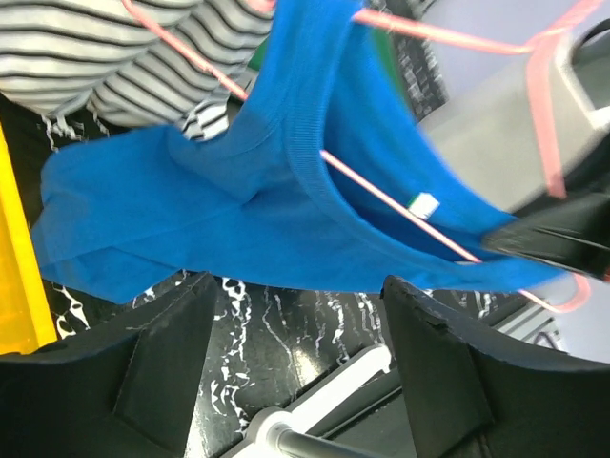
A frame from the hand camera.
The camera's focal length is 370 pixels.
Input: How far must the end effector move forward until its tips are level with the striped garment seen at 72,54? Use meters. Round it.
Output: Roughly 0.17 meters ahead of the tips.
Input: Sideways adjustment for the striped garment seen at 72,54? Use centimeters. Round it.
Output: Close to 16 centimeters to the left.
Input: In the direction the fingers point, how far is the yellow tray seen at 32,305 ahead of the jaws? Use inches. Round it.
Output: Looks like 2 inches.
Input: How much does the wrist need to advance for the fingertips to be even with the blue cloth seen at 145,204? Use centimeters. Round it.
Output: Approx. 18 centimeters.
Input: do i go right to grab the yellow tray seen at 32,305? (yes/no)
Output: No.
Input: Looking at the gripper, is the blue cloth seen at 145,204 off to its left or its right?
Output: Left!
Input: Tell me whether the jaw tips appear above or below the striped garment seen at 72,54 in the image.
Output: The jaw tips appear below the striped garment seen at 72,54 in the image.
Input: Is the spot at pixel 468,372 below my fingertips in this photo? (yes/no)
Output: Yes.
